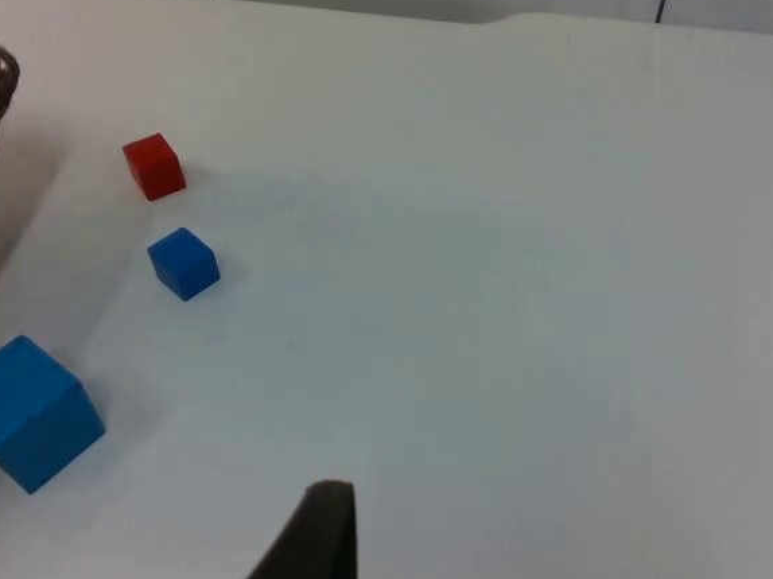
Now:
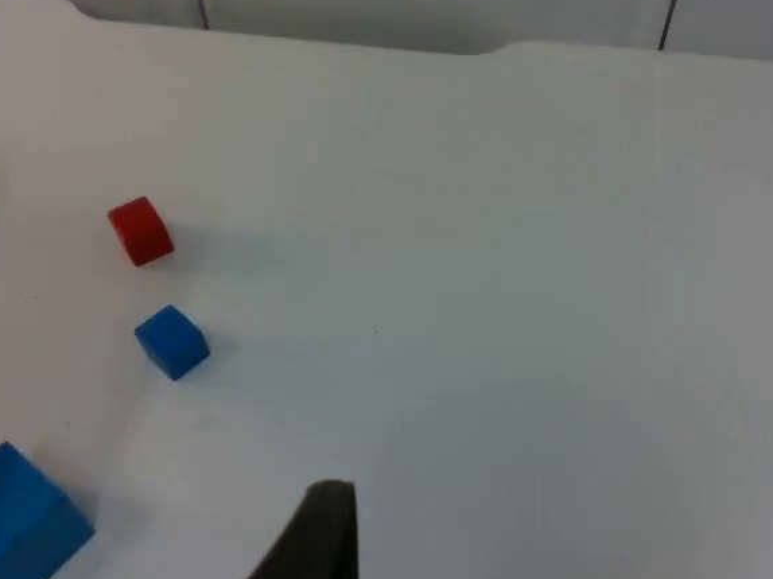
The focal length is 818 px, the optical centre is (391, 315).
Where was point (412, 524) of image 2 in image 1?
[415, 429]
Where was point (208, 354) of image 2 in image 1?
[217, 278]
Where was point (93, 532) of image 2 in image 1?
[103, 432]
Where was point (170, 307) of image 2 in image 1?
[183, 230]
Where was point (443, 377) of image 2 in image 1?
[446, 302]
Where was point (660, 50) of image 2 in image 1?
[657, 23]
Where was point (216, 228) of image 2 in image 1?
[226, 168]
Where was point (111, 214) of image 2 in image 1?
[126, 148]
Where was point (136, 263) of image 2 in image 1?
[149, 198]
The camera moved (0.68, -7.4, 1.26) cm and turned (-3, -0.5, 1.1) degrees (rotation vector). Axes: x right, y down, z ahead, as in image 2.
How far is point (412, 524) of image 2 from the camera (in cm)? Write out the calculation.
Match in image 1: (415, 429)
Lens distortion: small
With the camera's turn undone = (415, 429) rotated by (3, 0.5, -1.1) degrees = (424, 385)
Disparity in y = 385 − 524 = -139 px
Pixels from centre = 385 − 315 = 70 px
Depth = (focal length × move down − pixels from centre × move ahead) / disparity = (818 × (-7.4) − 70 × 1.26) / (-139) = (-6053.2 − 88.2) / (-139) = -6141.4 / (-139) = 44.2 cm
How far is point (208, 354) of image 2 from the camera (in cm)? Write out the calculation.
Match in image 1: (217, 278)
Lens distortion: small
With the camera's turn undone = (217, 278) rotated by (3, 0.5, -1.1) degrees = (223, 238)
Disparity in y = 238 − 354 = -116 px
Pixels from centre = 238 − 315 = -77 px
Depth = (focal length × move down − pixels from centre × move ahead) / disparity = (818 × (-7.4) − (-77) × 1.26) / (-116) = (-6053.2 − (-97.02)) / (-116) = -5956.18 / (-116) = 51.3 cm
